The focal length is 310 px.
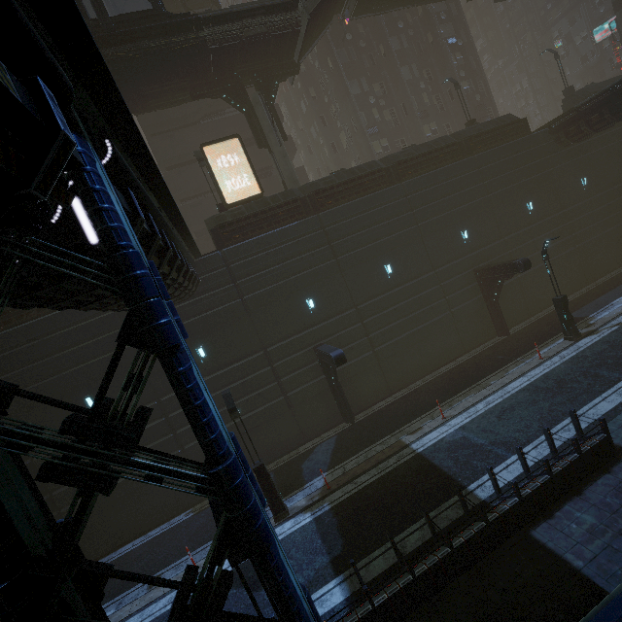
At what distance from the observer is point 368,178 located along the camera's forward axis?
19531mm

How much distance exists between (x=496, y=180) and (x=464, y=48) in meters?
22.0

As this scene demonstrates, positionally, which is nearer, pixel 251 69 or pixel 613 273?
pixel 251 69

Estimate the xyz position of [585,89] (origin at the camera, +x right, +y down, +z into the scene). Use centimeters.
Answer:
(2179, -1755, 2469)

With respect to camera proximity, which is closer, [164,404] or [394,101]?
[164,404]

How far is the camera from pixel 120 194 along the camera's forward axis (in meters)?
5.14

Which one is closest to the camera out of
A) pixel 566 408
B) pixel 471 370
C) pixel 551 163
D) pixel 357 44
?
pixel 566 408

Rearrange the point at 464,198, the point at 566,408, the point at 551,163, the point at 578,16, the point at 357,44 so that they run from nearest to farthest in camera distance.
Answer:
the point at 566,408
the point at 464,198
the point at 551,163
the point at 357,44
the point at 578,16

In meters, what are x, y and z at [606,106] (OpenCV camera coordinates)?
(18.64, -12.89, 19.59)

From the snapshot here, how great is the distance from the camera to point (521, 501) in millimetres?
8516

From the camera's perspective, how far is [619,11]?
31.1 metres

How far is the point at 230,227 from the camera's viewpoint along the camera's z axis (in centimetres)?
1742

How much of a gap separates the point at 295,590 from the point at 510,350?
18651mm

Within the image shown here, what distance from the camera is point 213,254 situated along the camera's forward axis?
1673 cm

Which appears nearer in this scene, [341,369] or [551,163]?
[341,369]

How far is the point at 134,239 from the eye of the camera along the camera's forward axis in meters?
4.41

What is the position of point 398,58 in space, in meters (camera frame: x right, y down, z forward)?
(8.70, -24.94, 30.75)

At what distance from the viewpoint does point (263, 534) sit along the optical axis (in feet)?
13.8

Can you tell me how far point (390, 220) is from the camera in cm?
1942

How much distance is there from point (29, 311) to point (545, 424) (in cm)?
2335

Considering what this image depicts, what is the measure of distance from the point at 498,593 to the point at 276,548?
6492mm

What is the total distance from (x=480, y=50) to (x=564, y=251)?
64.7 meters

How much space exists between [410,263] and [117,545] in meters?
22.3
